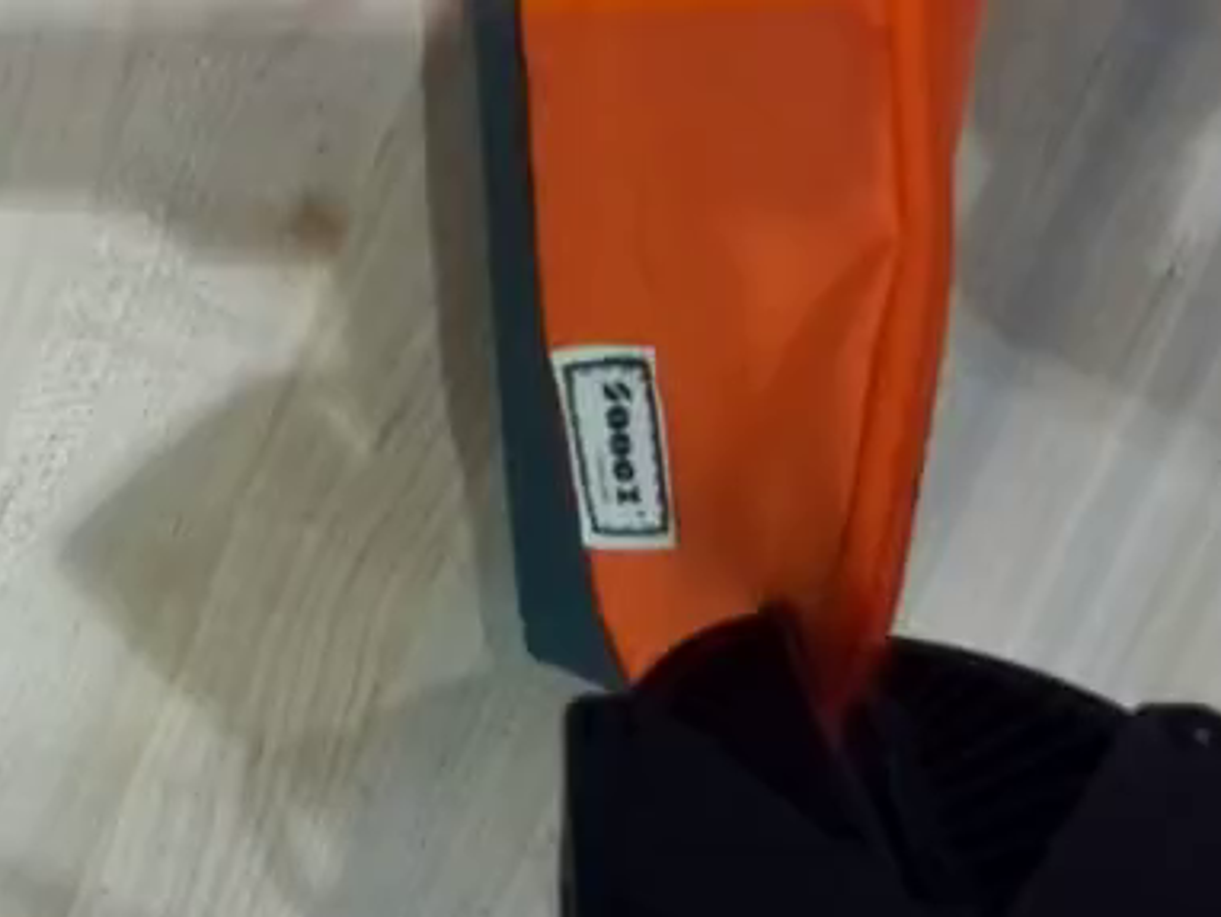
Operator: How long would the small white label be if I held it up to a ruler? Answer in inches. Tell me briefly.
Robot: 1.3 inches or so.
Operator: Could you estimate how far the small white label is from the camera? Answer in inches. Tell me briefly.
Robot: Roughly 7.5 inches from the viewpoint.
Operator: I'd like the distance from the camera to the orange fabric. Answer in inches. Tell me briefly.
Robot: Around 6.7 inches.
